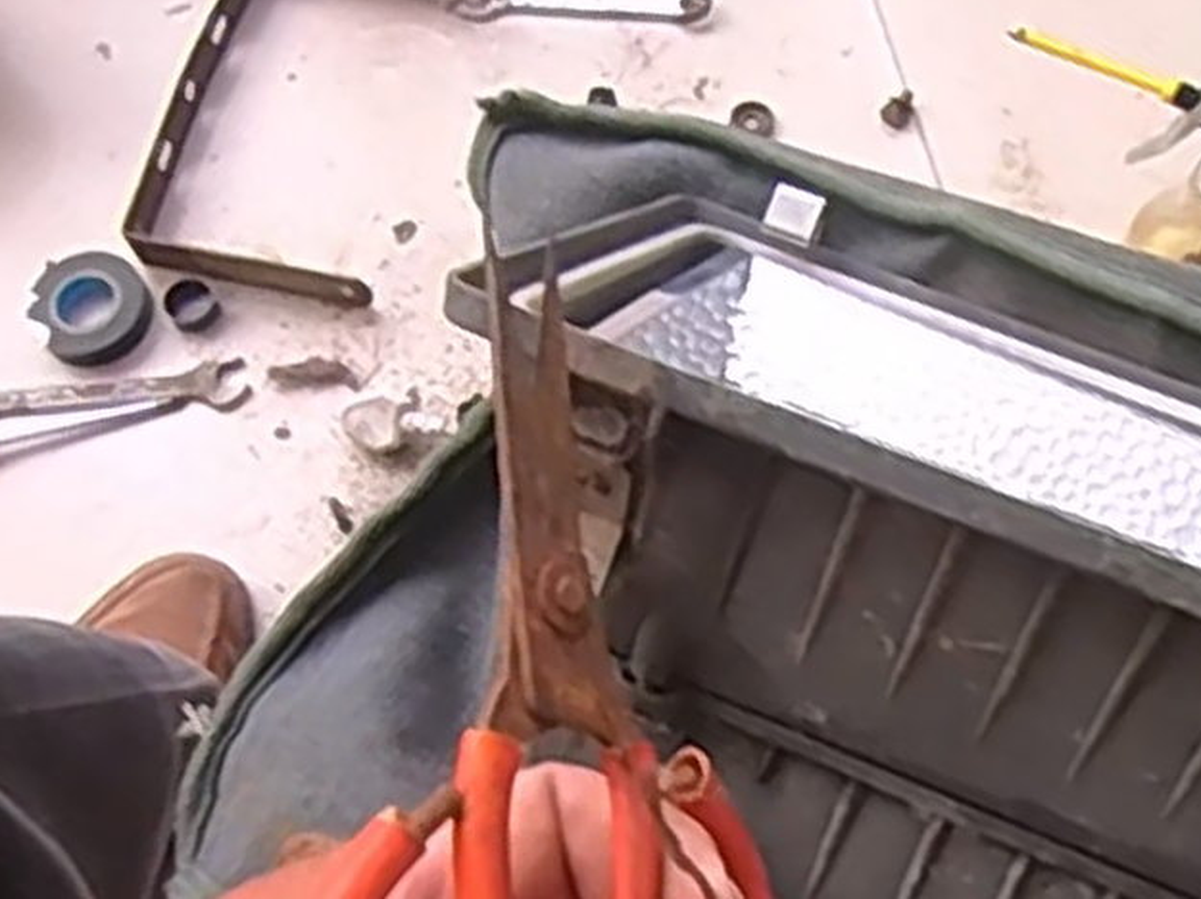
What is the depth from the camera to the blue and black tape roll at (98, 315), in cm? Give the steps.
Opposite edges: (27, 310), (155, 310)
Actual size across the view ≈ 6.9 cm
Size in the image = 155 - 27 = 128 px
Focal length ≈ 1520 px
Distance = focal length · actual size / size in the image = 1520 · 6.9 / 128 = 81.9 cm
